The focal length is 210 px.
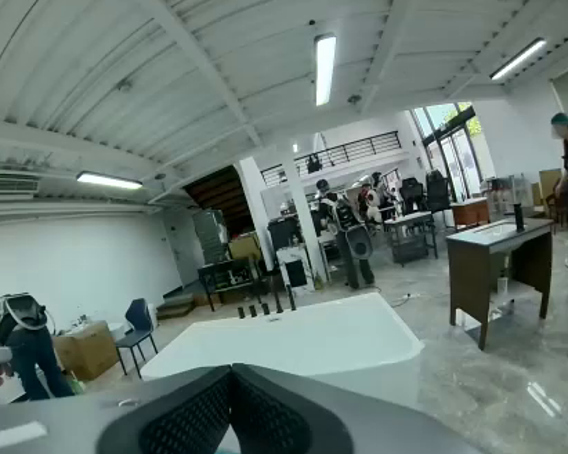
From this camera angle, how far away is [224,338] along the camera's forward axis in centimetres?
126.6

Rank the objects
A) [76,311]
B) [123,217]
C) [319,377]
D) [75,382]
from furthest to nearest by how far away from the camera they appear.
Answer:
[123,217] → [76,311] → [75,382] → [319,377]

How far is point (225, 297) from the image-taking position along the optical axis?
393.8cm

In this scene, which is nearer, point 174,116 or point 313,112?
point 174,116

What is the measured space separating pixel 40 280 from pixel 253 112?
428.1cm

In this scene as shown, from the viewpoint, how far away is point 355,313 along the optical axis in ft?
4.01

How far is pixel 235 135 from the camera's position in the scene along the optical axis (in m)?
3.63

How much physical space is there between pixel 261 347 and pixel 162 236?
201.82 inches

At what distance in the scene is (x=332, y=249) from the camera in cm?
411.7

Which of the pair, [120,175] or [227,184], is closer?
[120,175]

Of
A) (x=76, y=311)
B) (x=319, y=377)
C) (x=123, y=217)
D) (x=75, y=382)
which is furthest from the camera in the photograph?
(x=123, y=217)

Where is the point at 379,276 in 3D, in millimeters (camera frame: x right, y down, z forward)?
(1589, 765, 3356)

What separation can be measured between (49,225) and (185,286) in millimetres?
3562

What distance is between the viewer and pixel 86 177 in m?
2.00

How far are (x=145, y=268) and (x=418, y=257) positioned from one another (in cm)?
575.2

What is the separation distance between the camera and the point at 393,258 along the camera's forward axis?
398.9 cm

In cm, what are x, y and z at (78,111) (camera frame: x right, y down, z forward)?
(-197.3, -133.4, 141.1)

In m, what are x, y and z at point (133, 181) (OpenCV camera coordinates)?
(-2.380, -0.844, 2.856)

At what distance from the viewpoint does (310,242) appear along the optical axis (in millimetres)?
3791

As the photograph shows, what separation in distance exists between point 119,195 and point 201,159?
1946mm

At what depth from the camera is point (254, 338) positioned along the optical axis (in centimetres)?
118.9

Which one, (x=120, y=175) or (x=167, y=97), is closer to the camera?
(x=167, y=97)

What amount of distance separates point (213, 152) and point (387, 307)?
3.85 meters
